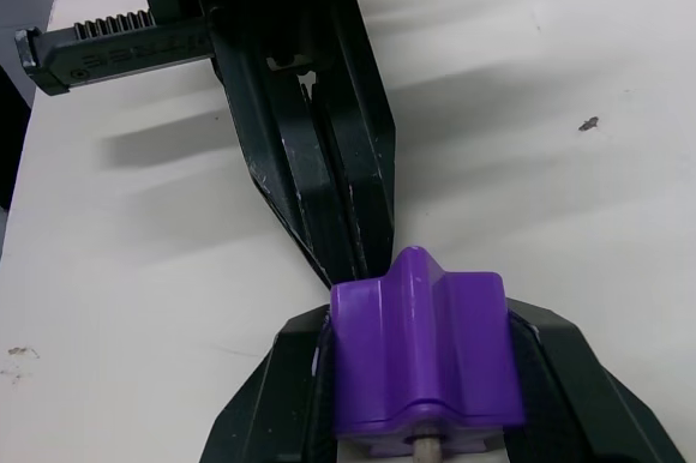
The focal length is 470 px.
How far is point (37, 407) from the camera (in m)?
0.099
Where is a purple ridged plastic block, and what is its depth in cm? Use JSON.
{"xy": [425, 366], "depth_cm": 6.9}
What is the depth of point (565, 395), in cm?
6.4
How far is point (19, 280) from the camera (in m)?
0.115
